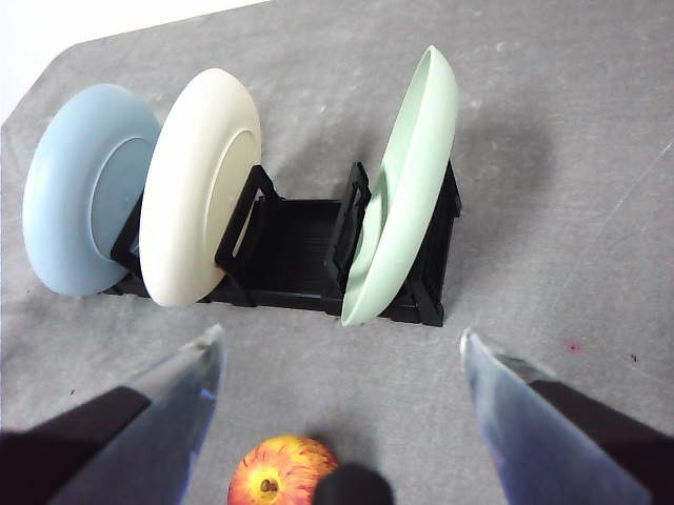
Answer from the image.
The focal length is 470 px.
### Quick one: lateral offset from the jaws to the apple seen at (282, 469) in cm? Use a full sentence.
The side-to-side move that centers the gripper on the apple seen at (282, 469) is 3.8 centimeters to the left.

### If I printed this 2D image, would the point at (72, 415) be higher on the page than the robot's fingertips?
No.

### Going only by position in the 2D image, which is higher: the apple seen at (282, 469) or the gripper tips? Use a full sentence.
The gripper tips are higher in the 2D image.

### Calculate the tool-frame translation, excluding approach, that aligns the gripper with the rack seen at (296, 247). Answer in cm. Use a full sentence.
The sideways and vertical offset from the gripper's axis to the rack seen at (296, 247) is 4.7 centimeters to the left and 9.2 centimeters down.

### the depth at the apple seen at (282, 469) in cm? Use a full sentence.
Along the camera's viewing axis, the apple seen at (282, 469) is 29.1 centimeters out.

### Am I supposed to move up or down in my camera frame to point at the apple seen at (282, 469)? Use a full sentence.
In the gripper's camera frame, the direction toward the apple seen at (282, 469) is down.

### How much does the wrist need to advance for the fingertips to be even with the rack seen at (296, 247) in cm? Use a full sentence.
Projected onto the approach axis, the distance from the fingertips to the rack seen at (296, 247) comes to 31.6 centimeters.

